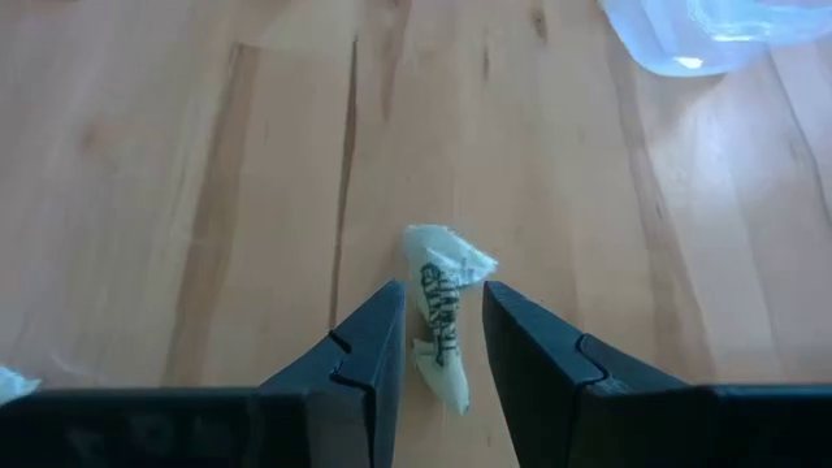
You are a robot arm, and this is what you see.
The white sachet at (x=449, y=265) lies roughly 2 cm from the fingertips.
